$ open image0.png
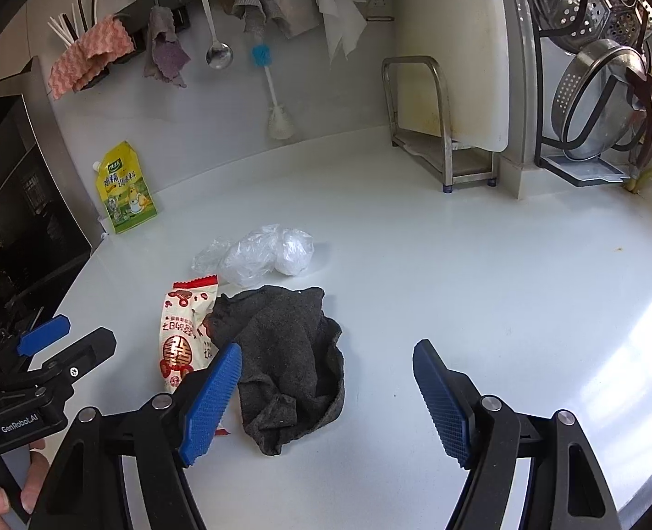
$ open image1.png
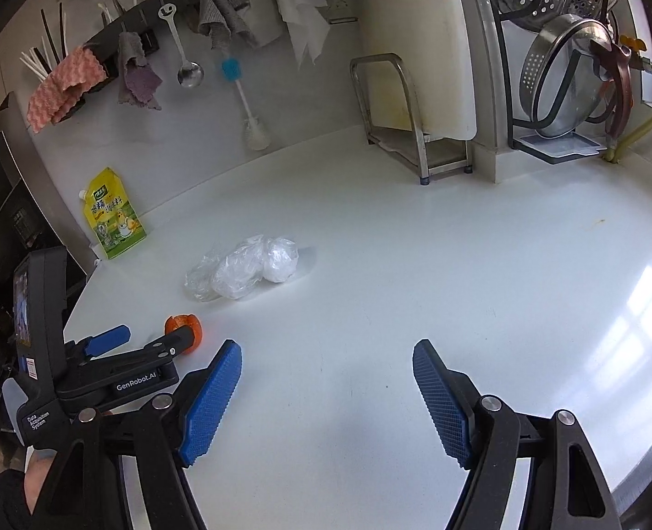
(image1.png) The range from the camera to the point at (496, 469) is 4.4 cm.
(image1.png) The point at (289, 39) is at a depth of 36.1 cm.
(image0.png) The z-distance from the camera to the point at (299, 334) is 16.8 cm.
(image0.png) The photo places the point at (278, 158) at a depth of 49.0 cm.
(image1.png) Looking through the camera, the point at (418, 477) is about 11.6 cm away.
